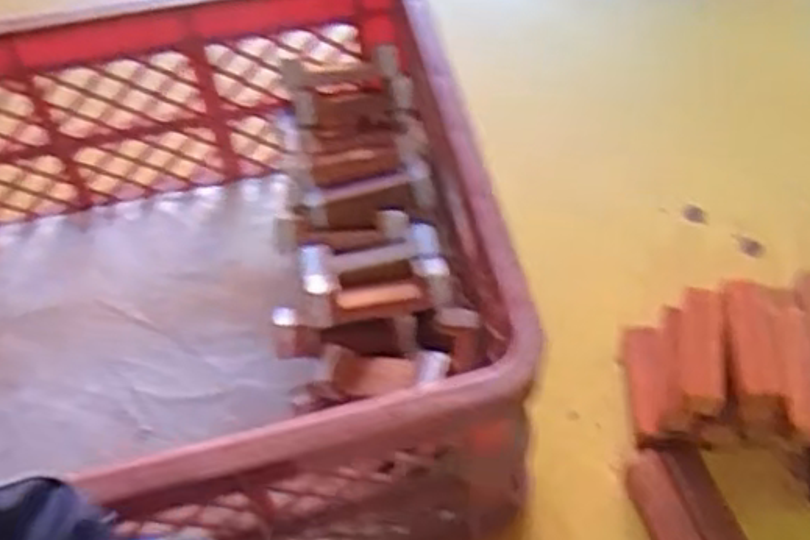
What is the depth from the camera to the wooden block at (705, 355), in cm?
60.2
